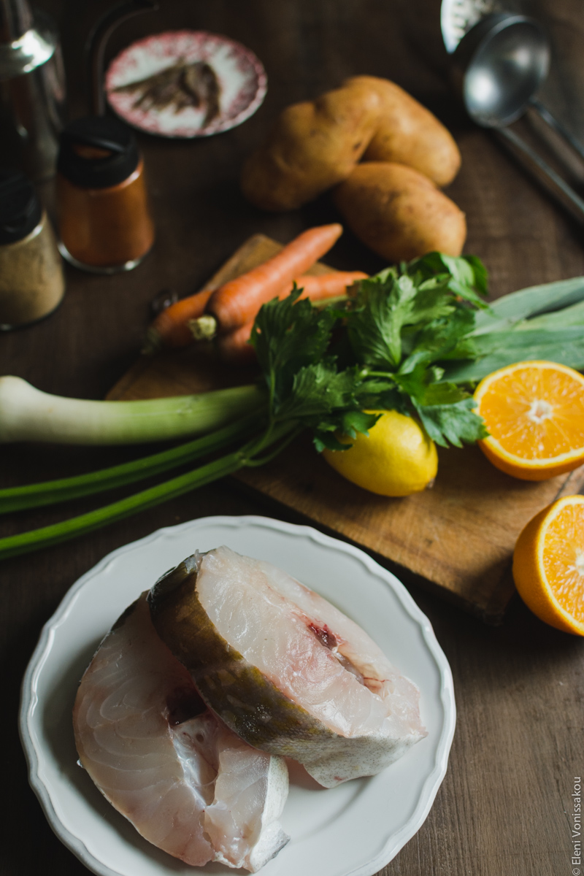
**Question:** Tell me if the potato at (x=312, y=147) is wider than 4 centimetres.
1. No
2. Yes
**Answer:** 2.

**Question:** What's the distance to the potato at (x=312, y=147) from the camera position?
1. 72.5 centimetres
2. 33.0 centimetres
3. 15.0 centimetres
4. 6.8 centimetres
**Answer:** 1.

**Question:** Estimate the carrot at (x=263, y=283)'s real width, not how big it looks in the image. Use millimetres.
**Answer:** 24 millimetres

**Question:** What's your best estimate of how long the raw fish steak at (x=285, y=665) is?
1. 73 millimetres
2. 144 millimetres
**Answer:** 2.

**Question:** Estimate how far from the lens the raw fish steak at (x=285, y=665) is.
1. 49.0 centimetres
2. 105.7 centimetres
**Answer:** 1.

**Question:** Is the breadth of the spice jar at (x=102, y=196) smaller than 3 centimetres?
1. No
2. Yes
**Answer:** 1.

